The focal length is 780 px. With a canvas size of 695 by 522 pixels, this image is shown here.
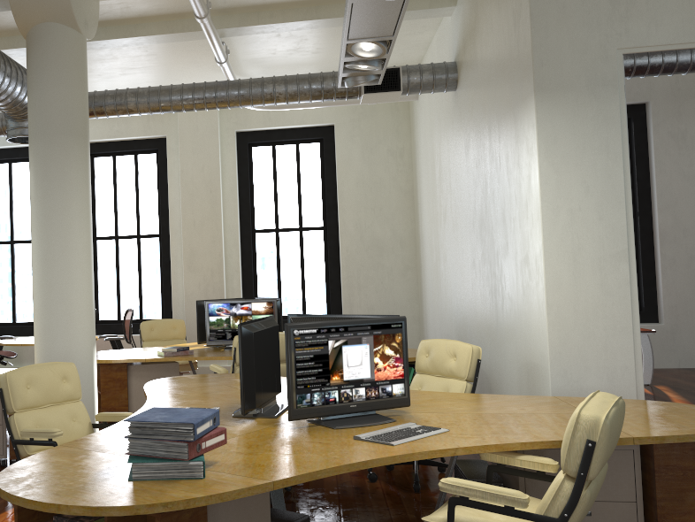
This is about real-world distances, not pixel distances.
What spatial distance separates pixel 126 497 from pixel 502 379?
4.98 meters

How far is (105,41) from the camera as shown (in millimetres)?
8528

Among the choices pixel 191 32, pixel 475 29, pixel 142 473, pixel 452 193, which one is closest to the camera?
pixel 142 473

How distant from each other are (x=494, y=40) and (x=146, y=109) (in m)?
3.81

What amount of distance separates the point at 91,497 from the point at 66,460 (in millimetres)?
653

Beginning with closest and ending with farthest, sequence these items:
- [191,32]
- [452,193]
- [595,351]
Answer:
[595,351], [191,32], [452,193]

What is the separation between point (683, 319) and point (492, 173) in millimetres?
6816

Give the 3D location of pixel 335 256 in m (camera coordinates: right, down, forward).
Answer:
(-0.21, -0.08, 12.98)

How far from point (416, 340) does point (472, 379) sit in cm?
678

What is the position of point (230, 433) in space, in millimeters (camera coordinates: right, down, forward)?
(-595, 891, 4024)

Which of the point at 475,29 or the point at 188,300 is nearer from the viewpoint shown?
the point at 475,29

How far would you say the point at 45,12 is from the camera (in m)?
6.01

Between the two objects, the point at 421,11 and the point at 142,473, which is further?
the point at 421,11

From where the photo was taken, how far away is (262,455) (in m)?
3.56

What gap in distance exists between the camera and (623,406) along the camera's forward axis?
3577 millimetres

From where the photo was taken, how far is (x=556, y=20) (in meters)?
5.95

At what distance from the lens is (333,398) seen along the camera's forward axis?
14.1 ft

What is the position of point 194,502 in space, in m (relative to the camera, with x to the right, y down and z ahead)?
(-0.55, 0.89, 2.84)

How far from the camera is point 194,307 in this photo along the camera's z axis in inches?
490

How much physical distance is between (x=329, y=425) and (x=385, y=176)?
351 inches

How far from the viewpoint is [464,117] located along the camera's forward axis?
8.48 meters

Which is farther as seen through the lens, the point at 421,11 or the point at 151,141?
the point at 151,141

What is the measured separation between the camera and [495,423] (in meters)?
4.39
